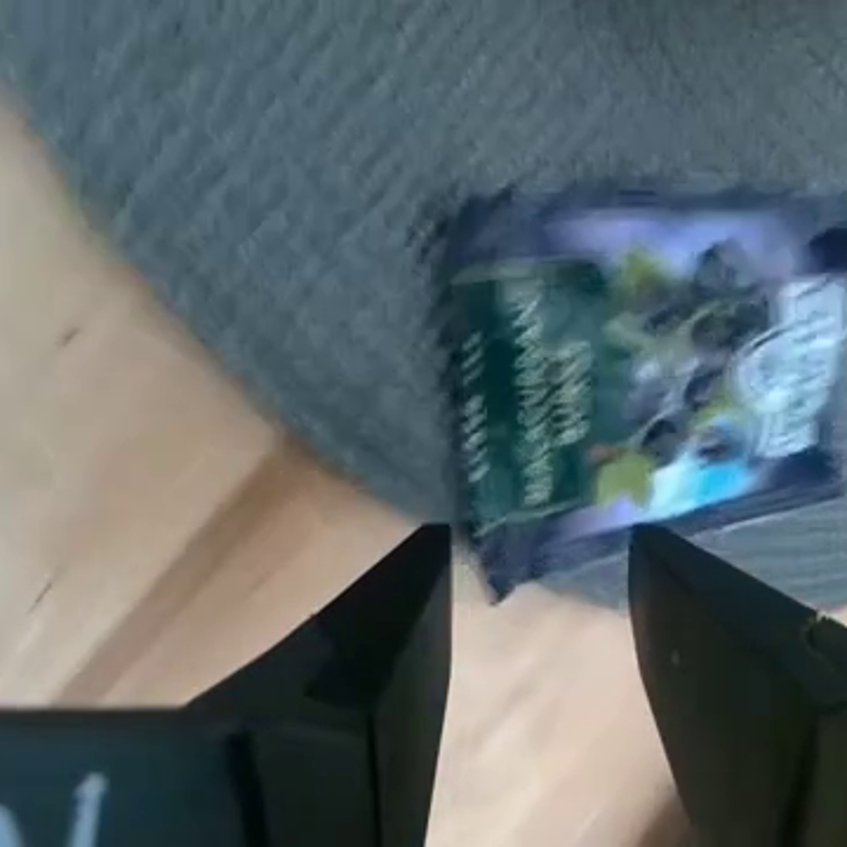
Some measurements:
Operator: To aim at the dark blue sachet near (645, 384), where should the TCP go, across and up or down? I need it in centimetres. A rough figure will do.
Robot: 2 right, 2 up
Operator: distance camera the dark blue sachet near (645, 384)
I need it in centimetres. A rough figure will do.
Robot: 12
